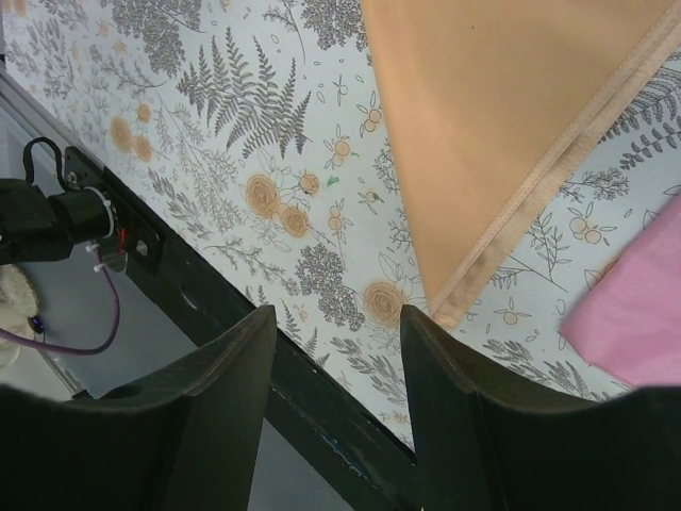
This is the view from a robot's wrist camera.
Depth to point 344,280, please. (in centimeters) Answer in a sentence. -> Measured from the camera, point 344,280 is 35.9 centimetres away.
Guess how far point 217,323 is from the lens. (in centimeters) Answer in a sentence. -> The camera is separated from point 217,323 by 48.3 centimetres.
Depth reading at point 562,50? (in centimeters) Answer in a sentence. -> Along the camera's viewing axis, point 562,50 is 22.3 centimetres out.
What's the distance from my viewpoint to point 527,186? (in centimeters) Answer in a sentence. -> Point 527,186 has a depth from the camera of 25.4 centimetres.
